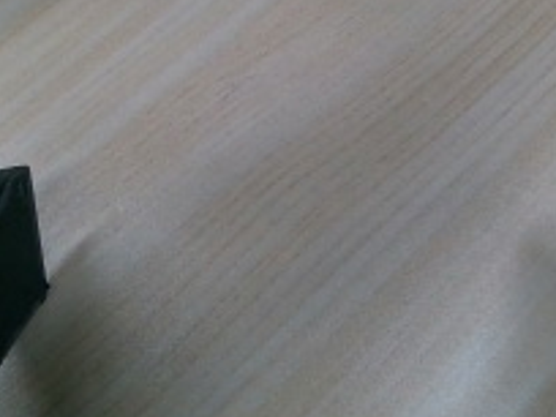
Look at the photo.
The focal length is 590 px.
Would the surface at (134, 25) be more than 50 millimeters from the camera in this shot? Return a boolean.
True
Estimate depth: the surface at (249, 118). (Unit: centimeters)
11.3 centimeters
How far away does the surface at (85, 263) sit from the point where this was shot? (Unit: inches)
4.1 inches
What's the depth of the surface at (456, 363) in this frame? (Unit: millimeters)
98 millimeters
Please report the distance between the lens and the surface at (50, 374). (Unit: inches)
3.8 inches
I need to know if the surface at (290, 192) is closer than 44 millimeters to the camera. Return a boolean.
False
